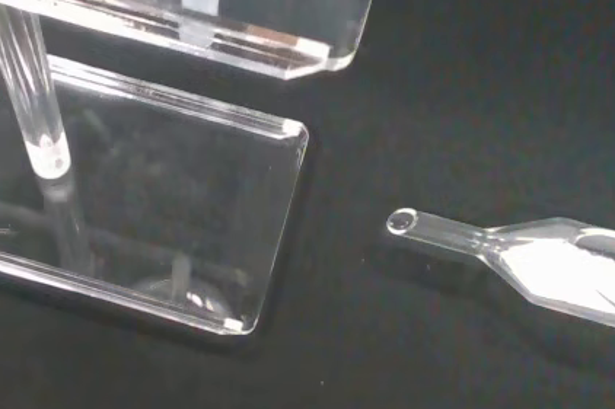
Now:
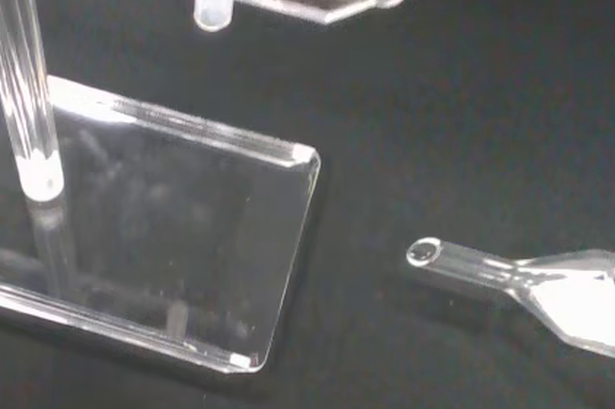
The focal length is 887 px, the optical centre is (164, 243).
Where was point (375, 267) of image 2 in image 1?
[358, 233]
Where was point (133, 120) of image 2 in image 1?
[133, 96]
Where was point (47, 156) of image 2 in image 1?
[54, 141]
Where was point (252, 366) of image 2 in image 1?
[244, 329]
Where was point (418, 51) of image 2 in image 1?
[405, 20]
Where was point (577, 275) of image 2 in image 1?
[542, 241]
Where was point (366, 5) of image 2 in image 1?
[317, 68]
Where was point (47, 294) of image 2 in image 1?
[58, 266]
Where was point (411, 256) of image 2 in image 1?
[391, 225]
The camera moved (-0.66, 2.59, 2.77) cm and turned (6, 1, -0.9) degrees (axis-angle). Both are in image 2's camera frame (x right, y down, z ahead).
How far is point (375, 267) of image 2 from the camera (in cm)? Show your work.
Same point in image 1: (358, 233)
Lens distortion: small
Corrected for the turn = (358, 233) rotated by (-6, -1, 0.9) degrees = (342, 329)
Parallax in y = 329 - 267 = 62 px
Pixels from centre = 329 - 243 = 86 px
Depth = (focal length · move down - pixels from centre · move ahead) / parallax = (887 · 2.59 - 86 · 2.77) / 62 = (2297.33 - 238.22) / 62 = 2059.11 / 62 = 33.2 cm
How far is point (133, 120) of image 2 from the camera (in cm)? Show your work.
Same point in image 1: (133, 96)
Lens distortion: small
Corrected for the turn = (133, 96) rotated by (-6, -1, 0.9) degrees = (119, 189)
Parallax in y = 189 - 120 = 69 px
Pixels from centre = 189 - 243 = -54 px
Depth = (focal length · move down - pixels from centre · move ahead) / parallax = (887 · 2.59 - (-54) · 2.77) / 69 = (2297.33 - (-149.58)) / 69 = 2446.91 / 69 = 35.5 cm
